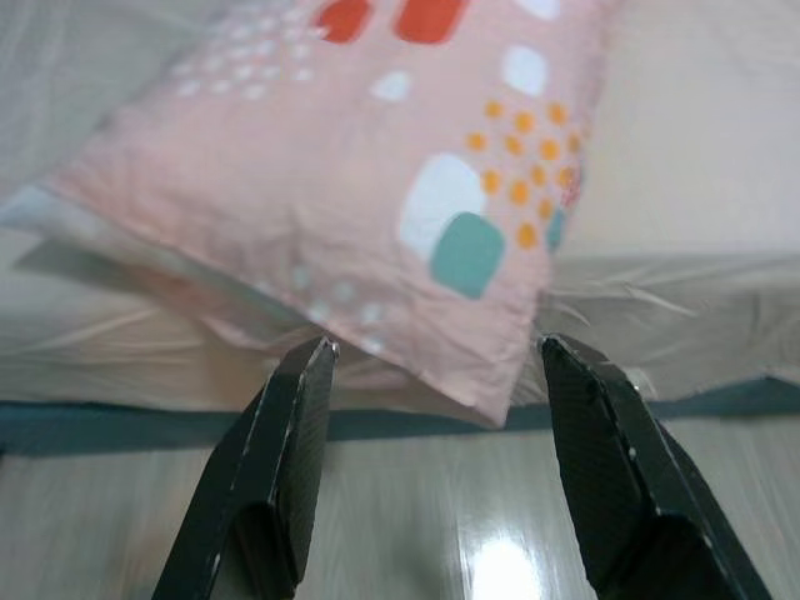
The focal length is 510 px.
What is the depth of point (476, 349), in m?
0.313
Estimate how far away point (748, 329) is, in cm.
51.6
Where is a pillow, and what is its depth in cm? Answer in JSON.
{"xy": [363, 159], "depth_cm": 32.7}
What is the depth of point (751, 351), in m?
0.555
